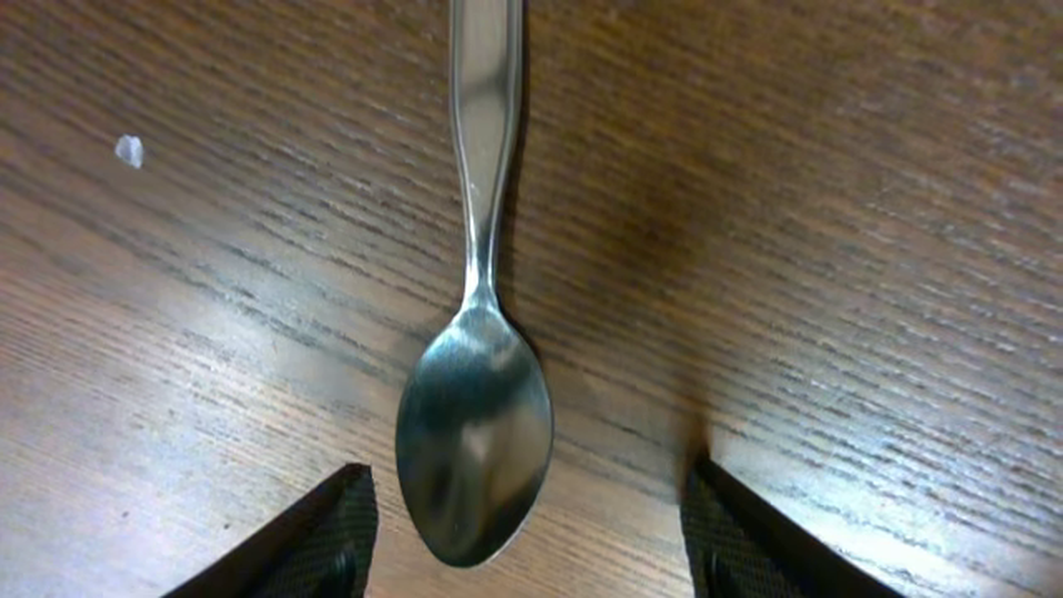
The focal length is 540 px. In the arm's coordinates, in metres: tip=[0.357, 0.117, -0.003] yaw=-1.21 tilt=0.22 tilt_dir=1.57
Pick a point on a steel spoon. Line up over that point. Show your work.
Steel spoon: at (474, 429)
Going straight down, the gripper lands at: (527, 491)
Offset right in the picture ~ -0.009 m
Offset up in the picture ~ 0.012 m
Picture right, in the arm's axes = (cos(yaw), sin(yaw)) = (cos(-1.21), sin(-1.21)) = (0.353, -0.936)
Picture up, in the arm's axes = (-sin(yaw), cos(yaw)) = (0.936, 0.353)
Move = offset right * picture right + offset up * picture up = -0.009 * (0.353, -0.936) + 0.012 * (0.936, 0.353) = (0.008, 0.013) m
New position = tip + move = (0.357, 0.117) + (0.008, 0.013) = (0.365, 0.130) m
Length of the move = sqrt(0.008**2 + 0.013**2) = 0.015 m
Lined up to begin with (within 0.02 m)? 0.015 < 0.02, so yes
